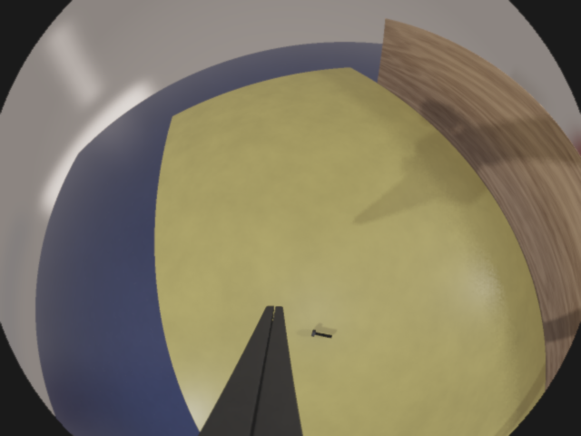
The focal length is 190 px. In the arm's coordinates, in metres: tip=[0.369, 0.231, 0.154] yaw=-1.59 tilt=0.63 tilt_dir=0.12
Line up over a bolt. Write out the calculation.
Bolt: pixel (320, 334)
Where the gripper would land if lowered straight down: (287, 308)
Error right in the picture ≈ 0.034 m
Error up in the picture ≈ -0.027 m
Picture right, in the arm's axes = (cos(yaw), sin(yaw)) = (cos(-1.59), sin(-1.59)) = (-0.019, -1.000)
Picture up, in the arm's axes = (-sin(yaw), cos(yaw)) = (1.000, -0.019)
Move = error right × picture right + error up × picture up = 0.034 × (-0.019, -1.000) + (-0.027) × (1.000, -0.019) = (-0.028, -0.033) m
Goal = tip + move = (0.369, 0.231) + (-0.028, -0.033) = (0.341, 0.198) m
Distance to move = √((-0.028)² + (-0.033)²) = 0.043 m
Lined up before the move (within 0.02 m)? 0.043 ≥ 0.02, so no
